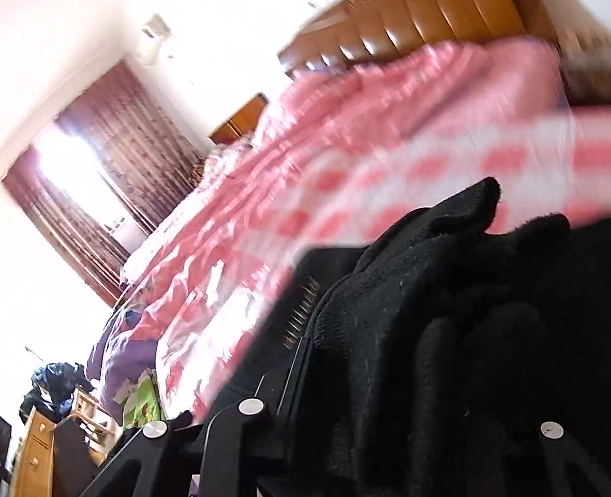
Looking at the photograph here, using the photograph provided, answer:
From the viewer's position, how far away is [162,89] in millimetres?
3585

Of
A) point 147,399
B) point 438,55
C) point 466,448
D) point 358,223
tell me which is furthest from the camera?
point 438,55

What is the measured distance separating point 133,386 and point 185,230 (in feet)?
2.089

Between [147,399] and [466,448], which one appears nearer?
[466,448]

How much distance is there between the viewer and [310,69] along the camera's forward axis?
1.857m

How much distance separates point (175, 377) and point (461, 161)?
0.502 m

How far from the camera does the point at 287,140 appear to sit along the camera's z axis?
1.277m

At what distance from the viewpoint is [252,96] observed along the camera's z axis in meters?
2.838

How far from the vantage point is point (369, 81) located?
1.322 m

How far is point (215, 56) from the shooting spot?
2.669 metres

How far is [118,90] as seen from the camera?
11.153 feet

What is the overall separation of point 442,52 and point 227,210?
105.8cm

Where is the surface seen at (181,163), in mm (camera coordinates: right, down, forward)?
(-1734, -1180, 4084)

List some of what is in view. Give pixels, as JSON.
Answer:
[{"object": "pants", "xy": [607, 340]}]

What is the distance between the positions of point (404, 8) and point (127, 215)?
3.750 m

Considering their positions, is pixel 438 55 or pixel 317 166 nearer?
pixel 317 166

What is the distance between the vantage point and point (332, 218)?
0.471 metres

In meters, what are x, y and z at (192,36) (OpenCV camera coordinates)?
(-1.223, -2.153, 2.593)
